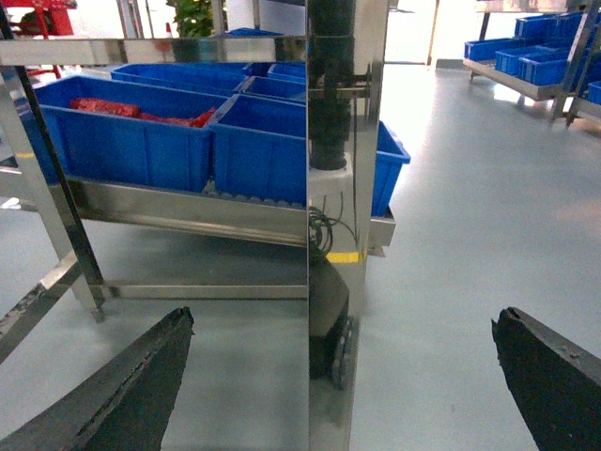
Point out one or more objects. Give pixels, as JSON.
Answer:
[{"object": "steel post", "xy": [336, 227]}]

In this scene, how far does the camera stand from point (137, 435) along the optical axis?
0.07 m

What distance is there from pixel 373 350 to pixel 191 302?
505 mm

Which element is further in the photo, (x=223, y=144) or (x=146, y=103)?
(x=146, y=103)

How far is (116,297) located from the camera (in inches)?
39.26

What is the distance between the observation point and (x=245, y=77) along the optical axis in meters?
1.47

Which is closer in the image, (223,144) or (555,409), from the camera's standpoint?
(555,409)

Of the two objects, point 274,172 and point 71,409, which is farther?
point 274,172

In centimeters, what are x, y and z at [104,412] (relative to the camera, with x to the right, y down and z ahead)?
(-3.5, 3.1, 6.4)

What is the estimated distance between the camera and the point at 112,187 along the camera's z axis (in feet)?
2.85

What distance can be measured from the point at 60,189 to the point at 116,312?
14.35 inches

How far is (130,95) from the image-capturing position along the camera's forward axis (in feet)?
3.66

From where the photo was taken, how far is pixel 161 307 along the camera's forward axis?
100.6cm

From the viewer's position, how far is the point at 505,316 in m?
0.10

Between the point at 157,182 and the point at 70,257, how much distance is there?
25.9cm

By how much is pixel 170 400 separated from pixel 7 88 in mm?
810

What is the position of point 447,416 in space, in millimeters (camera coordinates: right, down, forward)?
(284, 370, 744)

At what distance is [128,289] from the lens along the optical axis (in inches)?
38.82
